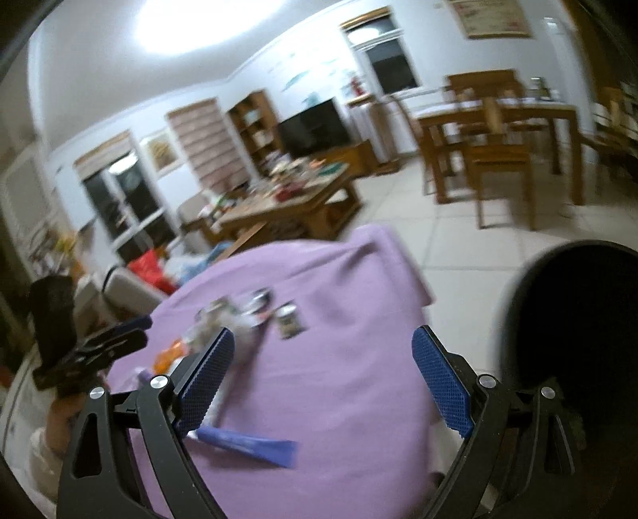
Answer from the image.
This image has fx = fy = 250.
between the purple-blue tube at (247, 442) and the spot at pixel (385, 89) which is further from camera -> the spot at pixel (385, 89)
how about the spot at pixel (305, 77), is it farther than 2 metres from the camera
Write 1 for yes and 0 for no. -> 1
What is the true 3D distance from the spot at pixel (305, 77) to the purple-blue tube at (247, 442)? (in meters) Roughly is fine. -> ~4.2 metres
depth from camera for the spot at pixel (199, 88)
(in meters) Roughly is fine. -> ~3.2 metres
